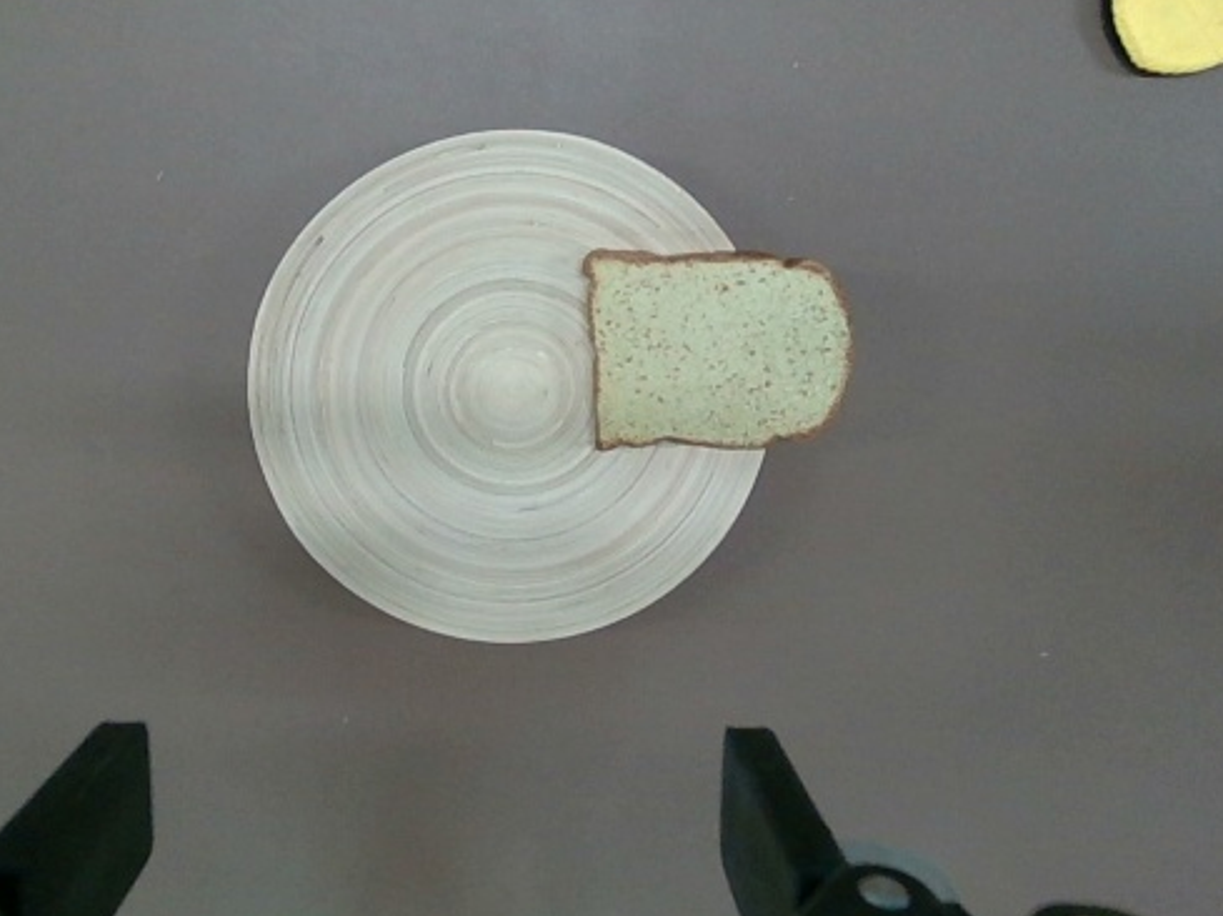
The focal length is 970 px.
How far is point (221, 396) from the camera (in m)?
0.589
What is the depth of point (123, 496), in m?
0.598
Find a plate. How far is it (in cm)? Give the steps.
Location: (448, 429)
Endpoints: (459, 138), (537, 642)
Size in the image = √((537 − 459)² + (642 − 138)²) = 510 px
Actual size ≈ 29.7 cm
Distance from the camera = focal length × actual size ÷ size in the image = 970 × 29.7 ÷ 510 = 56.5 cm
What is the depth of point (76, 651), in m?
0.617
